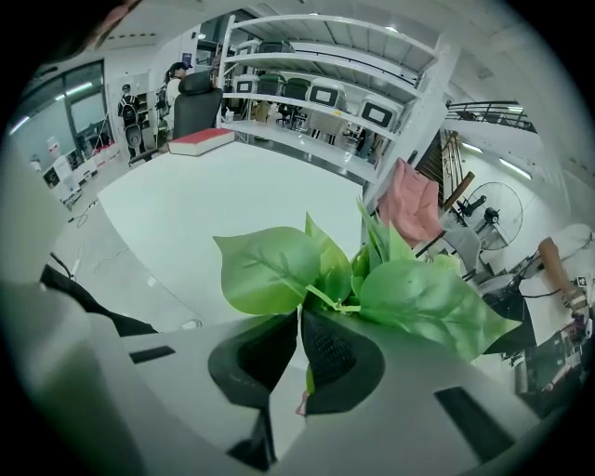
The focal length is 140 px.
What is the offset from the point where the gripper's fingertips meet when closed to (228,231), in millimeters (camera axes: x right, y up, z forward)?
(-131, 68, 147)

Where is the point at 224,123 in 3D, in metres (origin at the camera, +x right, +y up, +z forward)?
(-0.919, 1.420, 1.299)

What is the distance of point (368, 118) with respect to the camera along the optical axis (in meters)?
0.874

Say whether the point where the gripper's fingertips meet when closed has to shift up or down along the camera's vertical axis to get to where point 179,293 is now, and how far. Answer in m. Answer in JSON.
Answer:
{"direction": "down", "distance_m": 0.027}

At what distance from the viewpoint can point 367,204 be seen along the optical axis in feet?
4.413

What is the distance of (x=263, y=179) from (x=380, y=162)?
165.1cm

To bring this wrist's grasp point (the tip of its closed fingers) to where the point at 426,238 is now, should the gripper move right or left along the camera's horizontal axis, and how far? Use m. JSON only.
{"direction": "right", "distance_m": 1.258}

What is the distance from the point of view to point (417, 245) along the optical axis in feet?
4.301

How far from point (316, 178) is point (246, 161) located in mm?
259

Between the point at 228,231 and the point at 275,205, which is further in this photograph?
the point at 275,205

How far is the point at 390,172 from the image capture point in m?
1.279

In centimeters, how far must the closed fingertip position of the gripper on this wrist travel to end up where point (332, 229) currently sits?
25.0

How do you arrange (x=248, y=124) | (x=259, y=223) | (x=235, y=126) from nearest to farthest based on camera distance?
1. (x=259, y=223)
2. (x=235, y=126)
3. (x=248, y=124)

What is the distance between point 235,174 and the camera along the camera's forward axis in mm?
381

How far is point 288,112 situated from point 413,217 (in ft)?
13.843

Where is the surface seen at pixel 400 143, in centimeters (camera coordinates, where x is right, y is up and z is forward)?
(84.4, 81.1, 90.0)

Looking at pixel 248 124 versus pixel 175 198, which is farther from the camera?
pixel 248 124

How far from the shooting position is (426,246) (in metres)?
1.064

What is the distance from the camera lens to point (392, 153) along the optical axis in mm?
950

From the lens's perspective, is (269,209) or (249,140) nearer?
(269,209)

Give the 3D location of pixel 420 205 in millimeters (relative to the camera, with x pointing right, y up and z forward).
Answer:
(1388, 390, 1305)

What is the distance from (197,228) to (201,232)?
0.017 m

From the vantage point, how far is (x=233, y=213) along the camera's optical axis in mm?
285

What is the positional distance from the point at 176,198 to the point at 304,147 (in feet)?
4.355

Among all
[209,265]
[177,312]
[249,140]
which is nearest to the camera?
[177,312]

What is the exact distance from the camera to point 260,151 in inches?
20.95

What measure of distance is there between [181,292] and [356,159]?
185.6cm
